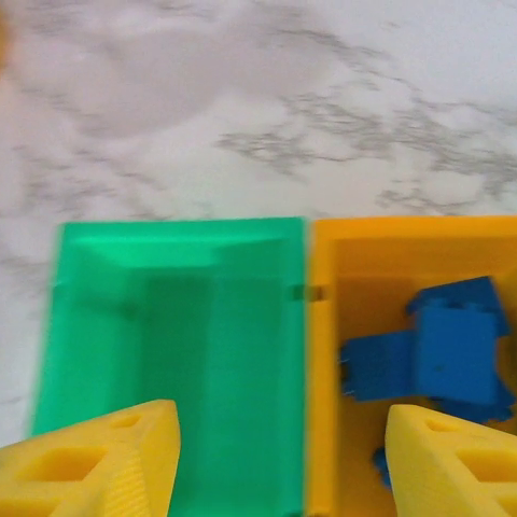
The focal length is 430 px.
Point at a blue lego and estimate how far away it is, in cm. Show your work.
Pixel: (375, 361)
Endpoints: (376, 335), (379, 399)
Apparent size = sqrt((379 - 376)^2 + (399 - 335)^2) = 64 px
Actual size ≈ 3.1 cm
Distance = focal length * actual size / apparent size = 430 * 3.1 / 64 = 20.8 cm
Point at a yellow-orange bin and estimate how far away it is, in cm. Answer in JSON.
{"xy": [371, 263], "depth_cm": 22.6}
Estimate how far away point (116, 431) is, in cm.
7.5
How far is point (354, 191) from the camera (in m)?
0.275
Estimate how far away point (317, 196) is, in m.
0.276
